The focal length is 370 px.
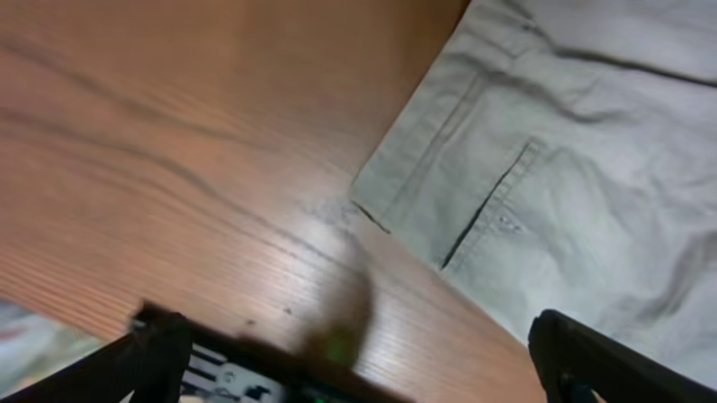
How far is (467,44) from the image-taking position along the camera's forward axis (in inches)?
11.45

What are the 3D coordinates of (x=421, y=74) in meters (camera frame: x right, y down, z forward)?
(0.050, -0.105, 0.299)

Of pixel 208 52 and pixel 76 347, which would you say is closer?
pixel 208 52

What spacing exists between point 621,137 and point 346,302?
10.98 inches

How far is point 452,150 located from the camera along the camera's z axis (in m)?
0.31

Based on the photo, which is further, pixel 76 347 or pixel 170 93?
pixel 76 347

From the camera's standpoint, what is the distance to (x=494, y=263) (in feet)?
1.08

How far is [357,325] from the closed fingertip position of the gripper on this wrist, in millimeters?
276

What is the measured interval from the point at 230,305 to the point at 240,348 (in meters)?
0.05

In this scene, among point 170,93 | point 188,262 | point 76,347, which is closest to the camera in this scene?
point 170,93

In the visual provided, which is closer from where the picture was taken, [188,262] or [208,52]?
[208,52]

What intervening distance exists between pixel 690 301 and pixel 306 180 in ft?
1.18

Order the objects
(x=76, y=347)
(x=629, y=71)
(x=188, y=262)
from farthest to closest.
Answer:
(x=76, y=347), (x=188, y=262), (x=629, y=71)

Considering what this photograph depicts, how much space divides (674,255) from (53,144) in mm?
575

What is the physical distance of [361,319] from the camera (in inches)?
13.97

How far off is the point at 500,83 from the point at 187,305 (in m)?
0.36

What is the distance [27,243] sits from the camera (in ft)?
1.21

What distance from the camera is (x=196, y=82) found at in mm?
316

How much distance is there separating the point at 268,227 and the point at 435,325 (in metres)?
0.18

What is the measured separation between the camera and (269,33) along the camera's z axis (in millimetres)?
302

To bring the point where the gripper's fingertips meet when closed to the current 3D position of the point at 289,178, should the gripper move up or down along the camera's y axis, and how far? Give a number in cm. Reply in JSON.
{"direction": "up", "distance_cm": 5.5}

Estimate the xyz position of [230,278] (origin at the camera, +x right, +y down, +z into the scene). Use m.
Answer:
(-0.128, 0.075, 0.357)

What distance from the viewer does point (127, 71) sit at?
319 mm

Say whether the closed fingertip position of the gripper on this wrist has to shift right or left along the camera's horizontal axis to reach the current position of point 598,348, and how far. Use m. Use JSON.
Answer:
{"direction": "right", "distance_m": 0.048}

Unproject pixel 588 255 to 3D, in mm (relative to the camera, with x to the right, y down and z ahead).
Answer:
(202, 48, 321)

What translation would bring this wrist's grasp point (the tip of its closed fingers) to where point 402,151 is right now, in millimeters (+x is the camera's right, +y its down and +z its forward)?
(37, -77, 219)

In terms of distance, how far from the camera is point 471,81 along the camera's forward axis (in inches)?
11.69
